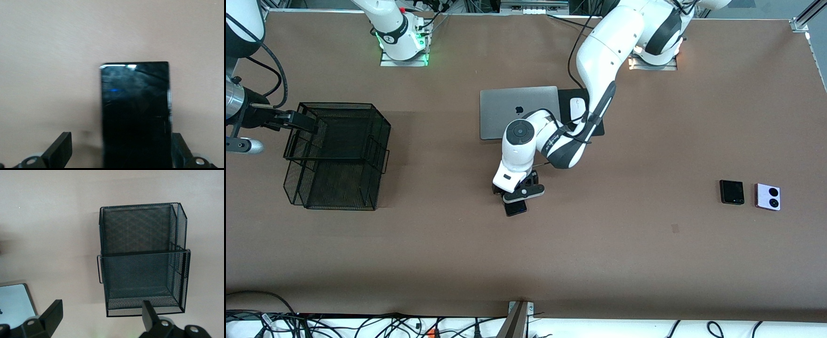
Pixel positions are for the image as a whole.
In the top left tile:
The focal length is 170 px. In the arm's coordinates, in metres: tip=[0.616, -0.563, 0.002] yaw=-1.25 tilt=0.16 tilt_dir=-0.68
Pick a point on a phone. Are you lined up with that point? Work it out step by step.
Phone: pixel (136, 114)
Spot straight below the gripper: (122, 136)
Error right in the picture ≈ 0.014 m
Error up in the picture ≈ 0.022 m
Picture right, in the arm's axes = (cos(yaw), sin(yaw)) = (cos(-1.25), sin(-1.25)) = (0.315, -0.949)
Picture up, in the arm's axes = (-sin(yaw), cos(yaw)) = (0.949, 0.315)
Move = error right * picture right + error up * picture up = 0.014 * (0.315, -0.949) + 0.022 * (0.949, 0.315) = (0.025, -0.006) m
Target = tip + move = (0.616, -0.563) + (0.025, -0.006) = (0.641, -0.569) m
Distance to move = sqrt(0.025^2 + (-0.006)^2) = 0.026 m
Lined up (within 0.02 m)? 0.026 >= 0.02, so no
